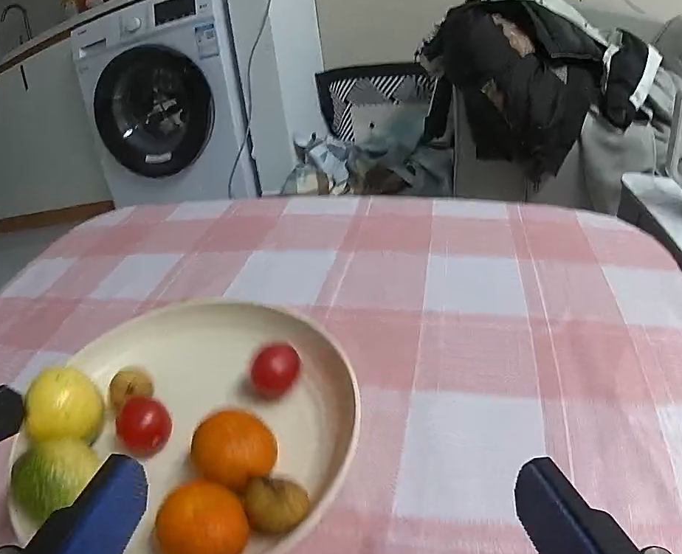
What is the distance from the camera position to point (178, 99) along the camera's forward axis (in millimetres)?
1474

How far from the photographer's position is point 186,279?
1.267 ft

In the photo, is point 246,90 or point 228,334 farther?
point 246,90

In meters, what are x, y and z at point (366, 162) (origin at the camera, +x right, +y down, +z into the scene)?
(0.103, -0.461, 1.779)

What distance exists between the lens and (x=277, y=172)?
1583mm

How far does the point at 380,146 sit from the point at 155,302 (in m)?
1.652

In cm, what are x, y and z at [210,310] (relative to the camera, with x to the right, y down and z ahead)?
(-8.8, 2.2, 29.6)

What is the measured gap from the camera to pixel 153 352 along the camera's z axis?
0.286 meters

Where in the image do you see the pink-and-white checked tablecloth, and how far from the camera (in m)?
(495, 344), 0.275 m

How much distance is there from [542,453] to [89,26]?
1.786 meters

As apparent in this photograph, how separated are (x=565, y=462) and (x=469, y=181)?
1102 millimetres

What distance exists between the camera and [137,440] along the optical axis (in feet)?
0.682

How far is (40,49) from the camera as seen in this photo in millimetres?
1425

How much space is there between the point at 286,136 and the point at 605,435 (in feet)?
4.801

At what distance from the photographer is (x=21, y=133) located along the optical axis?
1.666m

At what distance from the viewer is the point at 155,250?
44.9 cm

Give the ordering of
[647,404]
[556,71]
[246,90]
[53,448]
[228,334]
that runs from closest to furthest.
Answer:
[53,448]
[647,404]
[228,334]
[556,71]
[246,90]

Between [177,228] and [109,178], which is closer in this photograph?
[177,228]
